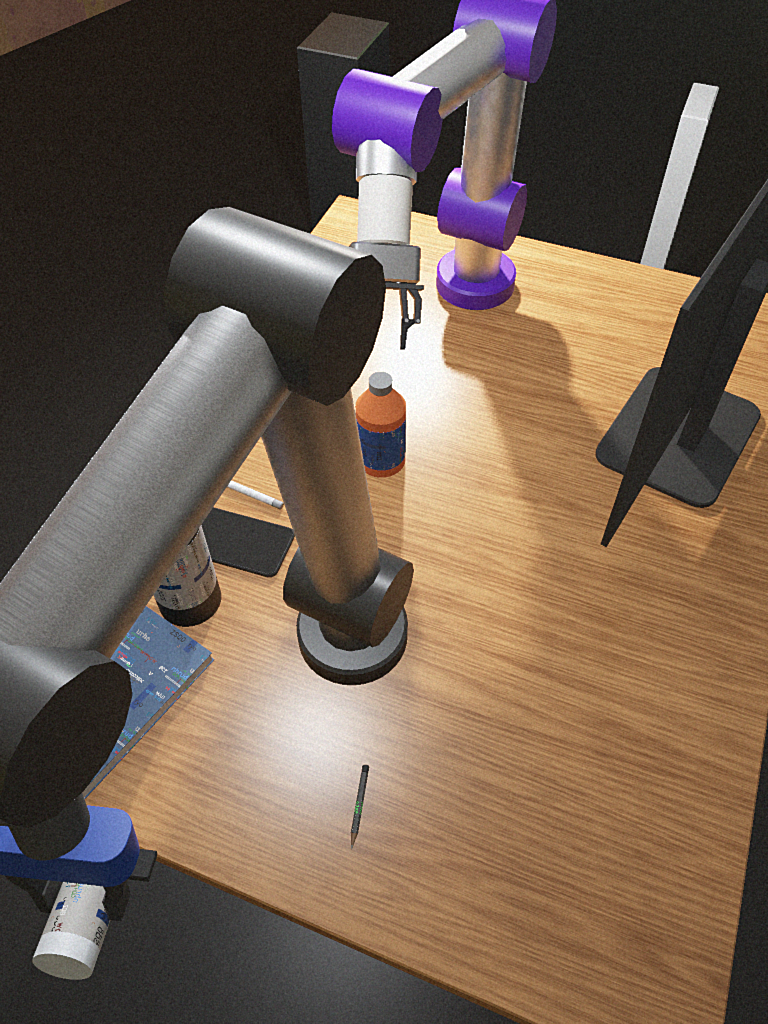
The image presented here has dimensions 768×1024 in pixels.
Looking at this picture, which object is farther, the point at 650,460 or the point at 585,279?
the point at 585,279

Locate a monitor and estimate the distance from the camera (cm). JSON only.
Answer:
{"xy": [695, 384], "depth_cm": 104.7}

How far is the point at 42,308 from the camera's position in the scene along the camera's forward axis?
2773 mm

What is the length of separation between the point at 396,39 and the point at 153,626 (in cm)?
366.0

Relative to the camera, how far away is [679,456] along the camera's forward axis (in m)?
1.165

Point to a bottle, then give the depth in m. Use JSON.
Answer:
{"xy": [382, 426], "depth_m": 1.079}

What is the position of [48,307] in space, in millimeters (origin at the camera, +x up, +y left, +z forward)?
(659, 1082, 2776)

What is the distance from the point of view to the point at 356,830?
0.873 metres

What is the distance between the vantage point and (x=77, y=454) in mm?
2398

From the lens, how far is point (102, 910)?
2.059ft

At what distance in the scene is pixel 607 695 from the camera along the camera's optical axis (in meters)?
0.967

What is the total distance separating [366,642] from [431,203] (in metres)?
2.548

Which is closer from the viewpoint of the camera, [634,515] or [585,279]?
[634,515]

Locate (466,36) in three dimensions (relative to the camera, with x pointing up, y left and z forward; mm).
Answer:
(582, -101, 1053)

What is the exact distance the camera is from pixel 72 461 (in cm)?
238.3

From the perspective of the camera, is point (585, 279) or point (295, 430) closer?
point (295, 430)

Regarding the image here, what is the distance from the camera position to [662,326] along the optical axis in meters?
1.338

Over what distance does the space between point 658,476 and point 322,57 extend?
1.909 meters

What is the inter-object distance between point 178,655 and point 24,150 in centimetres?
305.7
